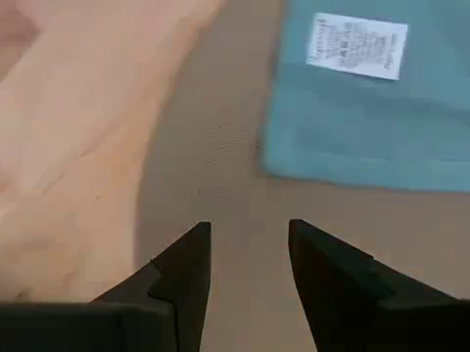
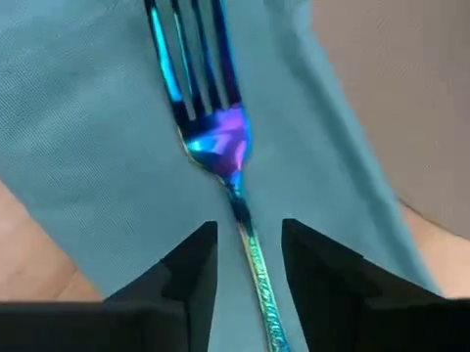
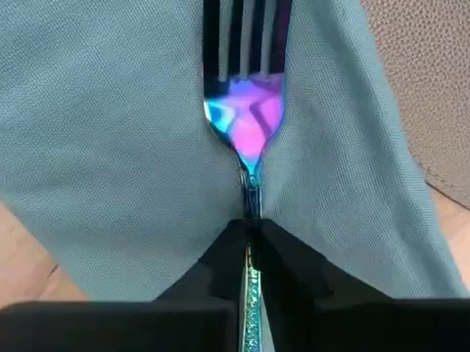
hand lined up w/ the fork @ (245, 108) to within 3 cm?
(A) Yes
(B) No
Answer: B
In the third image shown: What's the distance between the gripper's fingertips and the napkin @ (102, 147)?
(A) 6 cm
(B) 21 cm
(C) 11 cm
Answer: A
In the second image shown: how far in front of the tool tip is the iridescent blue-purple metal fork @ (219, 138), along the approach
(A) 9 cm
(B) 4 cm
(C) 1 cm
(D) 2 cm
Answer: D
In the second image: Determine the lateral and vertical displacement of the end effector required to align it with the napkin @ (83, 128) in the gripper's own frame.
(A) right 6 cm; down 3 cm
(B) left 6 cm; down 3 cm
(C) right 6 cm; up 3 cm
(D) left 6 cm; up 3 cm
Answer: D
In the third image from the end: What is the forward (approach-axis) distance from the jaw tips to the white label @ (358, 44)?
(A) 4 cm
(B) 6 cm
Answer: B
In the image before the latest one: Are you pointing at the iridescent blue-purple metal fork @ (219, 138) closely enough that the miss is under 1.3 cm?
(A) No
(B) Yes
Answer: A
